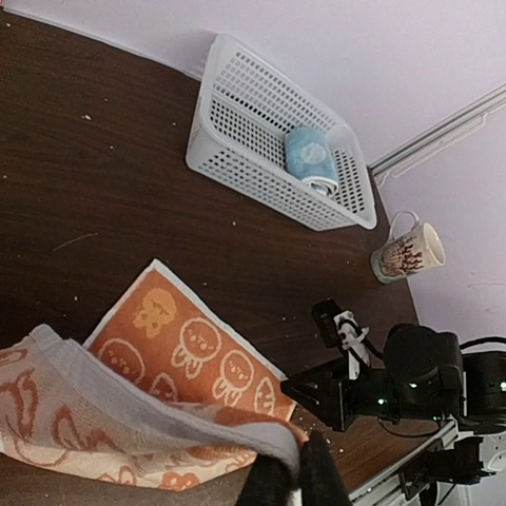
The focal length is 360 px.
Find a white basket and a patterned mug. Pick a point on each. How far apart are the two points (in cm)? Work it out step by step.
White basket: at (250, 104), depth ≈ 60.3 cm
Patterned mug: at (413, 252), depth ≈ 66.3 cm
Gap across the image ≈ 41.3 cm
Depth gap = 66.3 − 60.3 = 6.0 cm
Distance = √(gap across the image² + depth gap²) = √(41.3² + 6.0²) = 41.7 cm
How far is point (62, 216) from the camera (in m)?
0.317
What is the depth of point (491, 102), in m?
0.760
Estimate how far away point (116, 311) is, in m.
0.328
